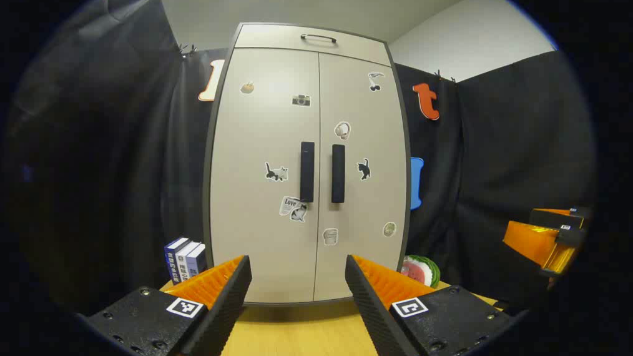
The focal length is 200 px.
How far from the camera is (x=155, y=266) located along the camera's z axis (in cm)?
62.6

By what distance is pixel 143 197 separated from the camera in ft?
2.070

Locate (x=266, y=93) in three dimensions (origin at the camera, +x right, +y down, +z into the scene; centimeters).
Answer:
(-11.7, -22.8, 42.7)

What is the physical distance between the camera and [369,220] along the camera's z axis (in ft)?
1.525

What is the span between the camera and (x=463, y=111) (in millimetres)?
836

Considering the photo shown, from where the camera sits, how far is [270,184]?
425 mm

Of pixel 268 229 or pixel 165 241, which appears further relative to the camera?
pixel 165 241

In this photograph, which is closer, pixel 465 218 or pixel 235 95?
pixel 235 95

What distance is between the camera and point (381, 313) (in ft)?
0.226

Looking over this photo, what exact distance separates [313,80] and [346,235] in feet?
1.452

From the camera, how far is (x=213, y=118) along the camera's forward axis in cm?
39.9

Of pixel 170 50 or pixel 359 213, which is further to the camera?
pixel 170 50

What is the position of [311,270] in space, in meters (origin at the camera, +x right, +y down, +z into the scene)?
(-0.008, 0.255, 0.439)

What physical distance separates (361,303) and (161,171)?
996 millimetres

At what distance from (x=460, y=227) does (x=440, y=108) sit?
751 millimetres

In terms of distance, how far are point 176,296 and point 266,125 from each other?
41.9cm

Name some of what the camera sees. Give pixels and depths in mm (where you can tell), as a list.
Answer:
- wooden table (299,341)
- shoe cabinet (308,161): 410 mm

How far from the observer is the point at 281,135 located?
1.413ft
